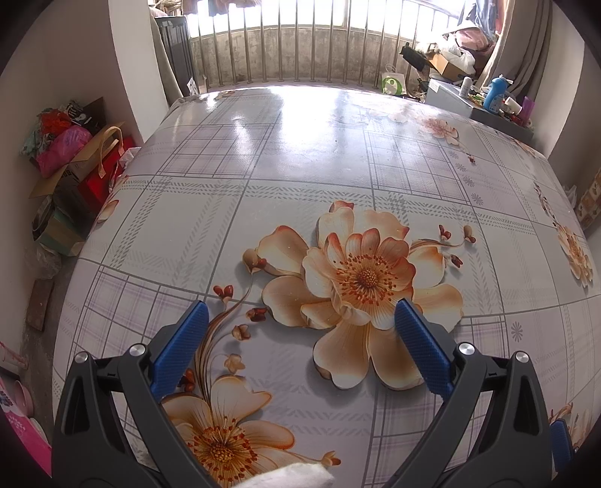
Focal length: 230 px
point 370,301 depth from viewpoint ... 12 cm
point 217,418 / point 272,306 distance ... 7 cm
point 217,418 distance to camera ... 8 cm
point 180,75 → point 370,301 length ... 158 cm
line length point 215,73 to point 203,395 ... 249 cm
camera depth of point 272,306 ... 12 cm
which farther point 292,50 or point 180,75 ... Point 292,50
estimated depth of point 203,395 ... 9 cm
